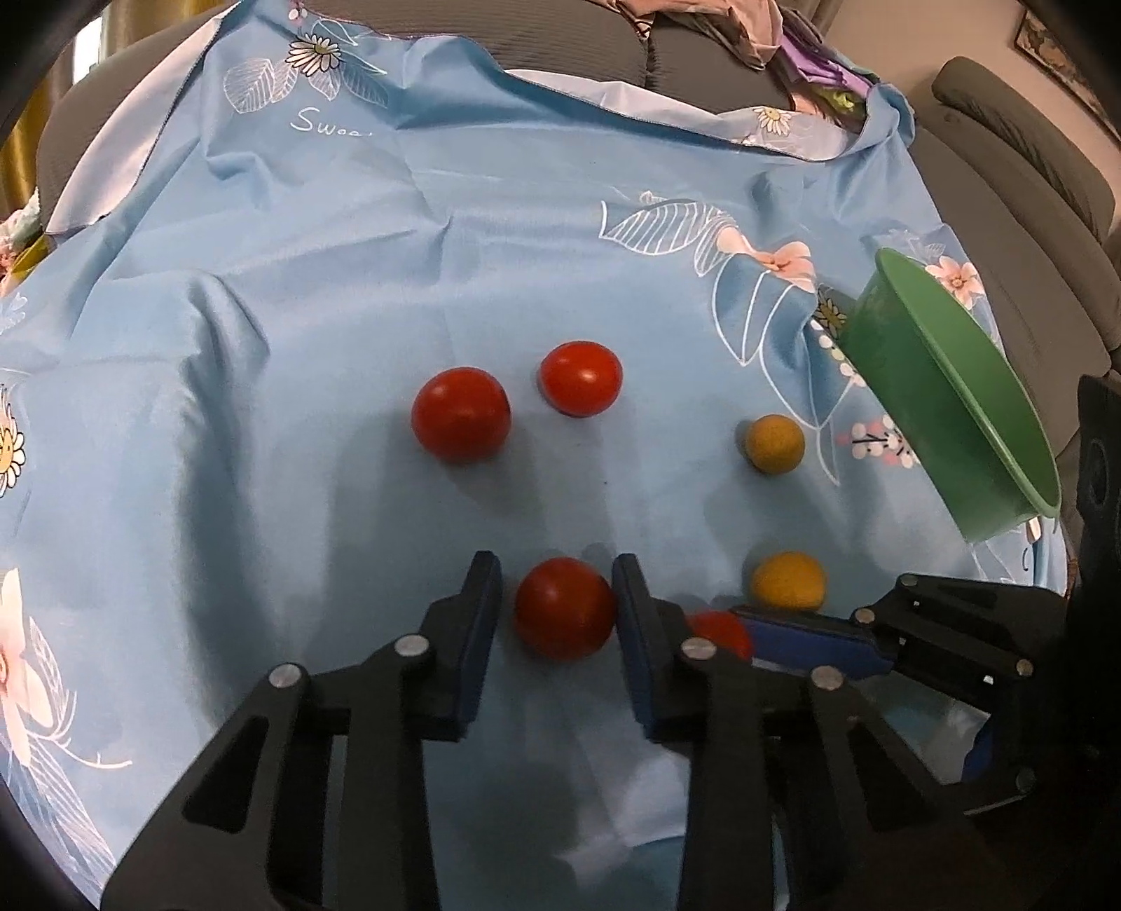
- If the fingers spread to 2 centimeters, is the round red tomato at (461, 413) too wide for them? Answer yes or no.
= Yes.
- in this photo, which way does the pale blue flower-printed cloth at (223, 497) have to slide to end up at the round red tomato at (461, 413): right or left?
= right
